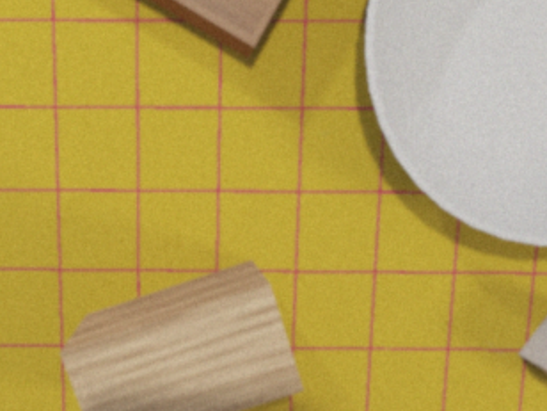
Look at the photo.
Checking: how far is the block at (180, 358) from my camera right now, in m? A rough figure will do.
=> Around 0.25 meters.
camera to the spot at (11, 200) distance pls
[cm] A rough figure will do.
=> Somewhere near 30 centimeters.
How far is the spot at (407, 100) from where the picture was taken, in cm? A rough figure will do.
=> Roughly 31 centimeters from the viewpoint.
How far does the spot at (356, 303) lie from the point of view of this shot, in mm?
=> 324 millimeters from the camera.
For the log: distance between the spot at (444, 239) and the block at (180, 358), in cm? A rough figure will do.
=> I'd say 15 centimeters.
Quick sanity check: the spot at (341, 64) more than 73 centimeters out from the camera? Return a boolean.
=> false
